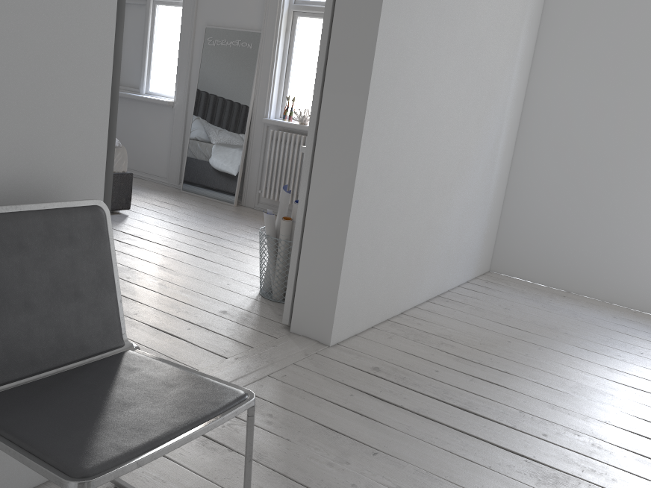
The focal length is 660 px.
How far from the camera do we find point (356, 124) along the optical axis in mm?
2815

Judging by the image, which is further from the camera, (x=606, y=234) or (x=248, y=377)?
(x=606, y=234)

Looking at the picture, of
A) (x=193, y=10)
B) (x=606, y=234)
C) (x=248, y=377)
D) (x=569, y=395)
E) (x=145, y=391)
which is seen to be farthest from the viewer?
(x=193, y=10)

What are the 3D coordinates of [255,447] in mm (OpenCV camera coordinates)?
(-221, 644, 2099)

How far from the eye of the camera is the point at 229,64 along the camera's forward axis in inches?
234

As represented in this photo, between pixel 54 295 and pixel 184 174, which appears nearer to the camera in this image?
pixel 54 295

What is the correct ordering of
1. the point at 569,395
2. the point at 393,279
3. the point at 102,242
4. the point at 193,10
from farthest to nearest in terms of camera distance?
the point at 193,10, the point at 393,279, the point at 569,395, the point at 102,242

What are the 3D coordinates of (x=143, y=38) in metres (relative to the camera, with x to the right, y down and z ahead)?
(-1.83, -2.07, 6.65)

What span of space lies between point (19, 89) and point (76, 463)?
83 cm

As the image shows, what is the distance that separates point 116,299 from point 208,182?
4.62 m

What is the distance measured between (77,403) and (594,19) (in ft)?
13.8

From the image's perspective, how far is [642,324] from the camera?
4.11 metres

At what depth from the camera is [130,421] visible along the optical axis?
127 cm

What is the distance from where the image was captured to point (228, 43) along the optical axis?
594cm

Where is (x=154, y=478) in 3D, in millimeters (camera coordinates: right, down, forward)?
(-480, 661, 1868)

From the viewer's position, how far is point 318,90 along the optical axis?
2.90 m

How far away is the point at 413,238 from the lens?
3549 millimetres

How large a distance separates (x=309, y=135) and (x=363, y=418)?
1.27 metres

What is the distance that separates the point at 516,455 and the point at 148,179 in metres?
5.21

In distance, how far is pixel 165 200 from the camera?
5.80 m

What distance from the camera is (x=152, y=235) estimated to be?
14.9 feet

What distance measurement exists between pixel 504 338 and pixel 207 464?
6.55ft

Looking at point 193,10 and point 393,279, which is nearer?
point 393,279
